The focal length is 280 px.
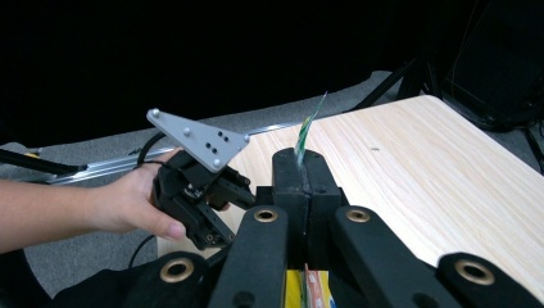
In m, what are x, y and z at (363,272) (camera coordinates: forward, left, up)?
(0.055, -0.018, -0.023)

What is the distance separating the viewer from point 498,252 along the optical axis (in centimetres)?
36.0

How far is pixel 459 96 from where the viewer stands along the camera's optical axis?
1.475 metres

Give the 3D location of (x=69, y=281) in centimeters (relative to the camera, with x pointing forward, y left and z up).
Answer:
(95.5, 69.7, -44.2)

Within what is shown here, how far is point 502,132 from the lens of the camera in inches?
55.80

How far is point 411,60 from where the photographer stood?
136.7 cm

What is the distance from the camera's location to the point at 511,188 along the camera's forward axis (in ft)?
1.415

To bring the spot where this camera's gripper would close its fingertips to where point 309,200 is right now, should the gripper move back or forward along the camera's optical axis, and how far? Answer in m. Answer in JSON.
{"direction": "back", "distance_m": 0.031}

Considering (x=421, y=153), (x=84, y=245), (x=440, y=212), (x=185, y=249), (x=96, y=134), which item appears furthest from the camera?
(x=96, y=134)

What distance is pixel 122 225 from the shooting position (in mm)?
274

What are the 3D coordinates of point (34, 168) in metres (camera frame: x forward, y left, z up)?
(1.178, 1.013, -0.064)

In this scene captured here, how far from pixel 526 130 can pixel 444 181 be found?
1430 millimetres

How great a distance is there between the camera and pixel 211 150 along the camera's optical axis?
0.765ft

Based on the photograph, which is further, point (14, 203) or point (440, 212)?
point (440, 212)

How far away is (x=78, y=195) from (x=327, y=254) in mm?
300

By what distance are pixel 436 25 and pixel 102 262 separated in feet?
5.453

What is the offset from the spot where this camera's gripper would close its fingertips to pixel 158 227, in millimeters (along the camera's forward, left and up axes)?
(139, 111, -61)

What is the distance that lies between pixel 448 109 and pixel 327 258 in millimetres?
614

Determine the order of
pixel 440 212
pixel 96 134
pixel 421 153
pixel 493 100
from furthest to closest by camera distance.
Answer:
pixel 493 100 > pixel 96 134 > pixel 421 153 > pixel 440 212

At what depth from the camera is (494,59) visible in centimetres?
126.1

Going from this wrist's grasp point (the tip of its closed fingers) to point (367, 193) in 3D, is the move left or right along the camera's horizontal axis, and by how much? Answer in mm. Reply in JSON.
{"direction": "right", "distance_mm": 139}

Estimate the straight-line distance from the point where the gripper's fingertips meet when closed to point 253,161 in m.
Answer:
0.372

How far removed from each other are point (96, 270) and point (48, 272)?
6.77 inches

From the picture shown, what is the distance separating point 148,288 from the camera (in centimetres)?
5.1

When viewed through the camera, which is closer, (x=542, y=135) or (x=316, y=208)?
(x=316, y=208)

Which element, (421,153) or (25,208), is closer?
(25,208)

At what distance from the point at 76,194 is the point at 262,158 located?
0.275m
